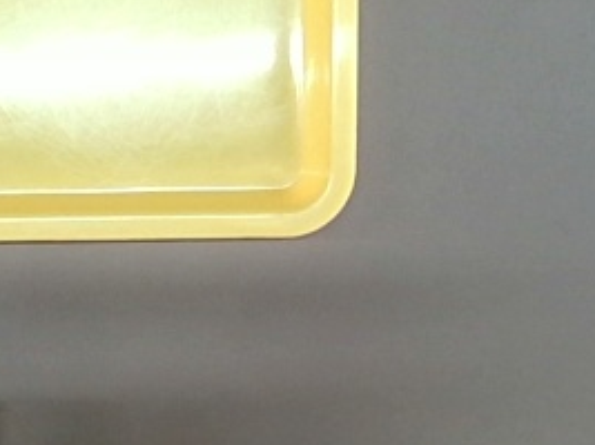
> What's the depth to the point at column 549, row 245? Round it.
53 cm
> How far is the point at column 444, row 374 from the point at column 540, row 150? Round it.
14 cm
> How far from the camera would you say the point at column 424, row 357 is? Round it.
52 cm
> Looking at this photo, what's the depth of the point at column 540, row 150? Round it.
53 cm
> Checking: how far is the point at column 112, row 386 from my camera right now? Round it.
49 cm
> What depth does the camera see the point at column 460, row 7 at? Round it.
51 cm
